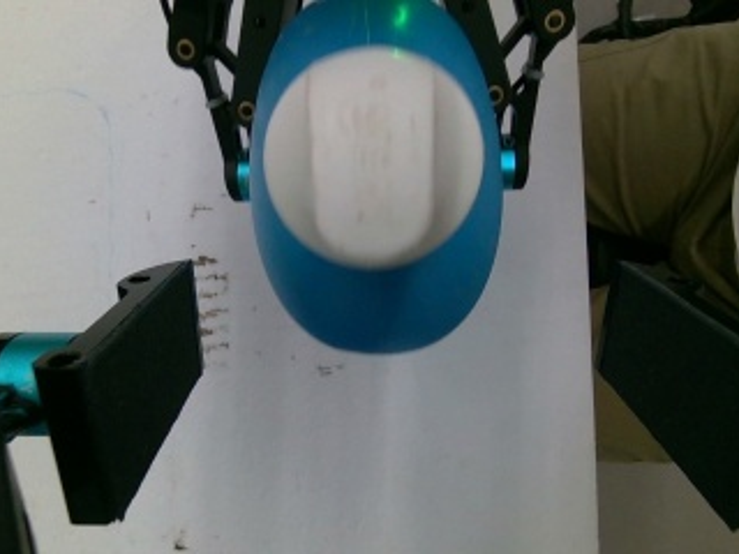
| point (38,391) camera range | 6.6cm |
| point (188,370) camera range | 10.2cm |
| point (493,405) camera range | 30.9cm |
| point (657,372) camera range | 9.0cm |
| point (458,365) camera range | 31.0cm |
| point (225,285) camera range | 31.7cm |
